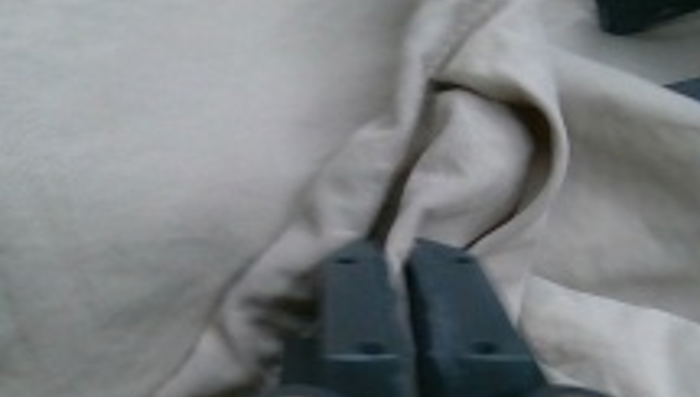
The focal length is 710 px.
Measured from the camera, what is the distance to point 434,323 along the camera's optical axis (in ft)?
0.272

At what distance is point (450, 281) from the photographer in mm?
93

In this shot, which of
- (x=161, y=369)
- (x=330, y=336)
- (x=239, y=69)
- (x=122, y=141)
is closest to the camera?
(x=330, y=336)

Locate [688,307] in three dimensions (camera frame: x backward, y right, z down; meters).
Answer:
(-0.133, 0.063, 0.021)

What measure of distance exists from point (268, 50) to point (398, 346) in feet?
0.327

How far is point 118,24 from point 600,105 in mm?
102

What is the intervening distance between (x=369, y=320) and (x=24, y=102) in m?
0.083

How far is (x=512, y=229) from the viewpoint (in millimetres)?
119

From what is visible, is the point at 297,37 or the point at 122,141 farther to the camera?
the point at 297,37

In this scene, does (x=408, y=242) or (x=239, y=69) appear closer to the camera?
(x=408, y=242)

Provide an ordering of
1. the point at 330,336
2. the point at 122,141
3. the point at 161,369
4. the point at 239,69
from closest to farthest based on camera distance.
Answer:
the point at 330,336, the point at 161,369, the point at 122,141, the point at 239,69

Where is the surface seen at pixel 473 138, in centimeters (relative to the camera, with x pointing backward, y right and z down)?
(-11.6, 2.0, -0.9)

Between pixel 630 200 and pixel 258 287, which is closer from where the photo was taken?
pixel 258 287

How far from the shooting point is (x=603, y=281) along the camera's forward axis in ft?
0.449

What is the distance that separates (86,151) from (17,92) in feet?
0.061

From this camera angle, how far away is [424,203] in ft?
0.362

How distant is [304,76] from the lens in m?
0.156

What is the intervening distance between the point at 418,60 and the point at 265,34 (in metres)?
0.049

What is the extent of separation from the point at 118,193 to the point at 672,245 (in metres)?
0.101

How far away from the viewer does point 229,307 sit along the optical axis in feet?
0.338

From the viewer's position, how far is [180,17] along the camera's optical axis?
163 mm

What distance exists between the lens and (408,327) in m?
0.088

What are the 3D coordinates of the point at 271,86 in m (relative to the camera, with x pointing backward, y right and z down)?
(-0.152, -0.017, -0.024)
